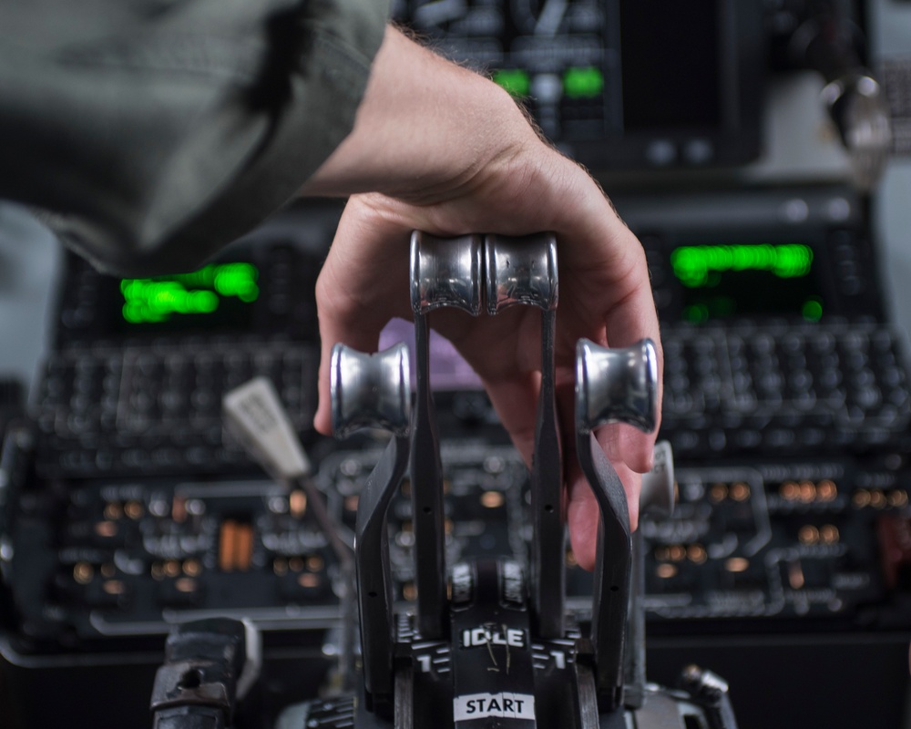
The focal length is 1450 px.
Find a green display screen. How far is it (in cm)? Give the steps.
Position in the image: (747, 282)
Edge pixels: (676, 278), (818, 285)
Span in pixels = √((818 − 676)² + (285 − 278)²) = 142 px
Real span ≈ 9.1 cm
Depth = focal length × real span / span in pixels = 1450 × 9.1 / 142 = 92.9 cm
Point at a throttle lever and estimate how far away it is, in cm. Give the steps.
Position in the image: (430, 293)
Edge pixels: (424, 635), (444, 239)
Span in pixels = √((444 − 424)² + (635 − 239)²) = 397 px
Real span ≈ 13.0 cm
Depth = focal length × real span / span in pixels = 1450 × 13.0 / 397 = 47.5 cm
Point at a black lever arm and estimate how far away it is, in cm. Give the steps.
Position in the image: (539, 291)
Edge pixels: (523, 236), (556, 635)
Span in pixels = √((556 − 523)² + (635 − 236)²) = 400 px
Real span ≈ 13.3 cm
Depth = focal length × real span / span in pixels = 1450 × 13.3 / 400 = 48.2 cm
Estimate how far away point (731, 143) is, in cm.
98.9
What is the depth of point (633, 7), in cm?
97.6
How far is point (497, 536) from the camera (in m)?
0.81
